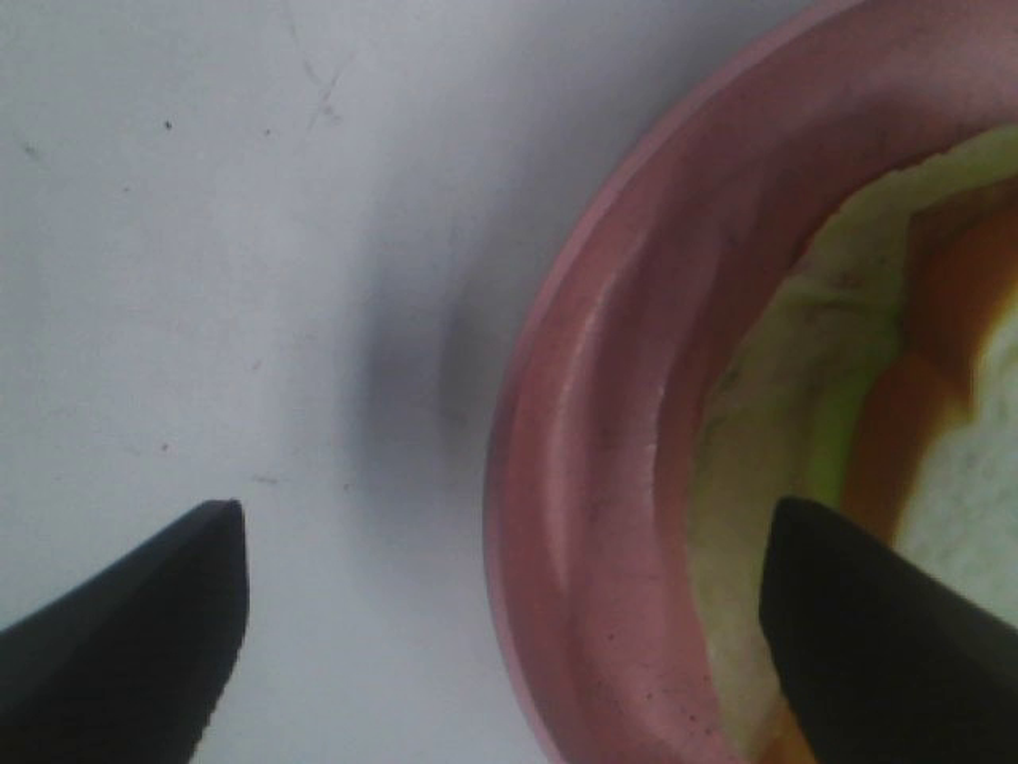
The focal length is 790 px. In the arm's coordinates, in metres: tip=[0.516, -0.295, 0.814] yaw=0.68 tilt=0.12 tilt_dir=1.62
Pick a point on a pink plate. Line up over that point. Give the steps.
Pink plate: pixel (605, 448)
Where the gripper would land: (485, 417)
Error right in the image ≈ 0.025 m
Error up in the image ≈ -0.005 m
Image right, in the arm's axes = (cos(yaw), sin(yaw)) = (cos(0.68), sin(0.68)) = (0.778, 0.629)
Image up, in the arm's axes = (-sin(yaw), cos(yaw)) = (-0.629, 0.778)
Move = error right * image right + error up * image up = 0.025 * (0.778, 0.629) + (-0.005) * (-0.629, 0.778) = (0.023, 0.012) m
Goal = tip + move = (0.516, -0.295) + (0.023, 0.012) = (0.539, -0.283) m
Distance to move = sqrt(0.023^2 + 0.012^2) = 0.026 m
Lined up to begin with (within 0.02 m)? 0.026 >= 0.02, so no
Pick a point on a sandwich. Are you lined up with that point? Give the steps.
Sandwich: pixel (955, 335)
Where the gripper would land: (485, 417)
Error right in the image ≈ 0.077 m
Error up in the image ≈ 0.029 m
Image right, in the arm's axes = (cos(yaw), sin(yaw)) = (cos(0.68), sin(0.68)) = (0.778, 0.629)
Image up, in the arm's axes = (-sin(yaw), cos(yaw)) = (-0.629, 0.778)
Move = error right * image right + error up * image up = 0.077 * (0.778, 0.629) + 0.029 * (-0.629, 0.778) = (0.042, 0.071) m
Goal = tip + move = (0.516, -0.295) + (0.042, 0.071) = (0.558, -0.224) m
Distance to move = sqrt(0.042^2 + 0.071^2) = 0.082 m
Lined up (within 0.02 m)? 0.082 >= 0.02, so no
